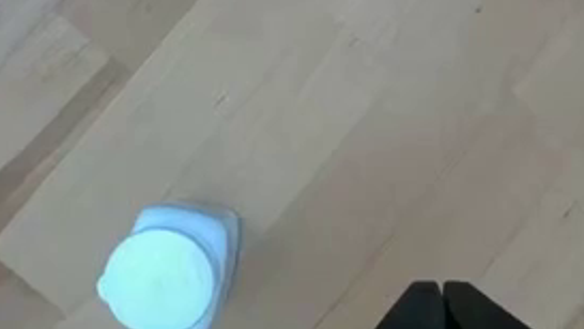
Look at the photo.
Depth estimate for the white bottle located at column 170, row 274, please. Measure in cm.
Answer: about 25.3 cm
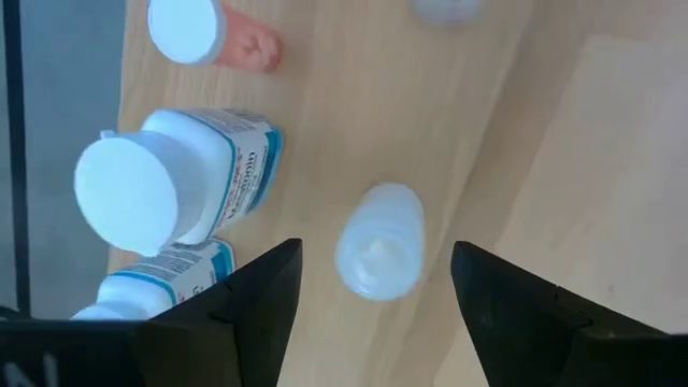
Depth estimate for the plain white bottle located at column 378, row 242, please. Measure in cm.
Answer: about 13.7 cm
